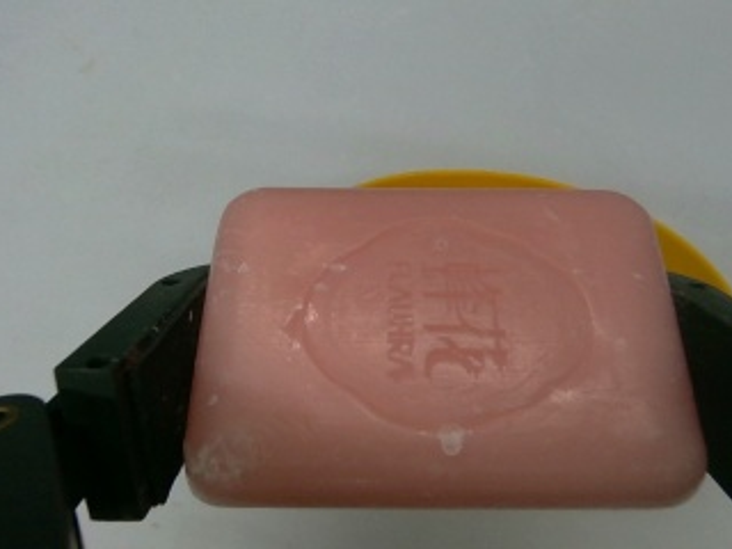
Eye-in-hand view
Question: Depth estimate for the spot at (479, 142), please.
Answer: It's 0.212 m away.

Question: What's the distance to the spot at (81, 396) from the camera position?
Answer: Somewhere near 0.064 m.

Question: Taking depth into account, what's the distance between the spot at (678, 383) and the spot at (74, 207)?
Answer: Roughly 0.244 m in a straight line.

Question: Relative to the camera, is the spot at (74, 207) farther off than the spot at (184, 287)? True or false?
Answer: true

Question: Depth of the spot at (678, 383) from the viewer?
Answer: 0.070 m or so.

Question: Tell me the distance from the camera to the spot at (474, 248).
Answer: Its depth is about 0.078 m.

